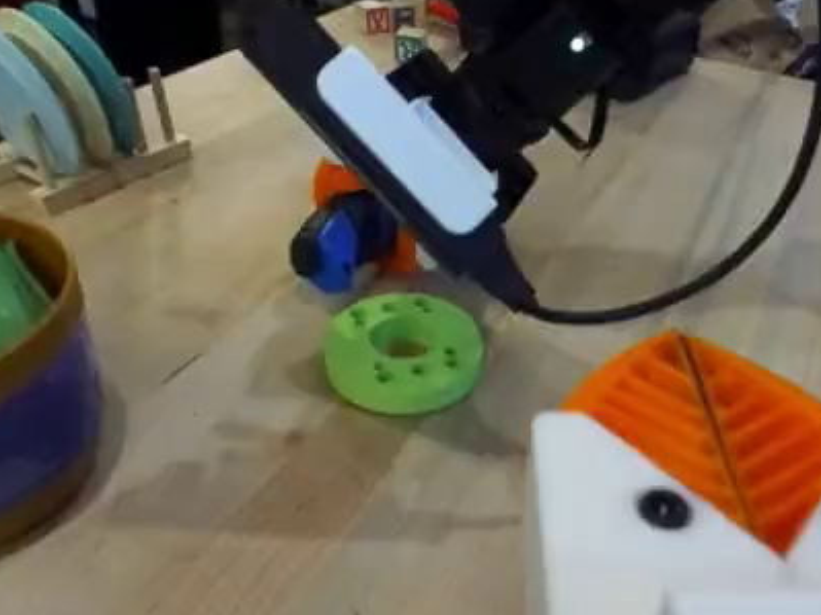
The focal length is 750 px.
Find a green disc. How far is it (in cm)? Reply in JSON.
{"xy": [404, 346], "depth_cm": 43.1}
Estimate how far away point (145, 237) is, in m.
0.51
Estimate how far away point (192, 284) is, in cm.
47.5
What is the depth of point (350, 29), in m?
0.90
